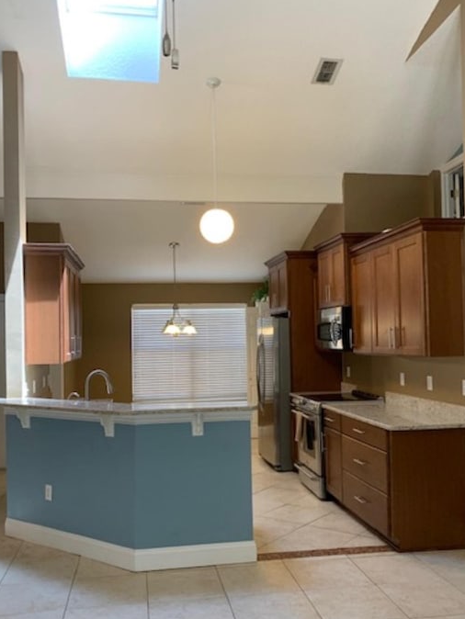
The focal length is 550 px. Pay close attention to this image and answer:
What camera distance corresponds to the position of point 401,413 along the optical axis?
461 cm

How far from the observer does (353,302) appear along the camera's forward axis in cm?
517

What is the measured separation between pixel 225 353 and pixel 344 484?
4435 mm

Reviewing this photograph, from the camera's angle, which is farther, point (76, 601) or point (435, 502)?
point (435, 502)

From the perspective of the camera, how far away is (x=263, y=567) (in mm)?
3421

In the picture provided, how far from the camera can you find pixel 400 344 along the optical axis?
13.6 ft

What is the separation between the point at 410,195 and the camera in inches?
227

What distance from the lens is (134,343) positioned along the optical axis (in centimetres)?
842

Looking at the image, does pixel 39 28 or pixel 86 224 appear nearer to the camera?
pixel 39 28

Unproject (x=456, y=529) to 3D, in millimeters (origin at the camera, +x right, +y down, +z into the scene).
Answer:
(1499, 1475, 3655)

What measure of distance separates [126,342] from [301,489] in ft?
13.4

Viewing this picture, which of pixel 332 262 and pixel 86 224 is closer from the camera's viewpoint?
pixel 332 262

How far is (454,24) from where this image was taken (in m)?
4.05

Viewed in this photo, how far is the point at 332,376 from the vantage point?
616 cm

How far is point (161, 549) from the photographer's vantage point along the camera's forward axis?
11.2 ft

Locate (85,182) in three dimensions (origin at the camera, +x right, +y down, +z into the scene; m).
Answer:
(-1.48, -1.27, 5.55)

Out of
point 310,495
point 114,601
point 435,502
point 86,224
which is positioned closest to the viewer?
point 114,601

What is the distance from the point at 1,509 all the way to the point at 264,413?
2.99 metres

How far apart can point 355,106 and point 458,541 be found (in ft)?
11.9

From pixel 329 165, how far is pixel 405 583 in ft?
13.2

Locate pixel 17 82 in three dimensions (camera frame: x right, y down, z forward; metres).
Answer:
(-1.65, -1.73, 4.25)

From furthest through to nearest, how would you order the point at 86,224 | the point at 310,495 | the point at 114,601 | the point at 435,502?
the point at 86,224, the point at 310,495, the point at 435,502, the point at 114,601

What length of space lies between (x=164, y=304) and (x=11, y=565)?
5.30m
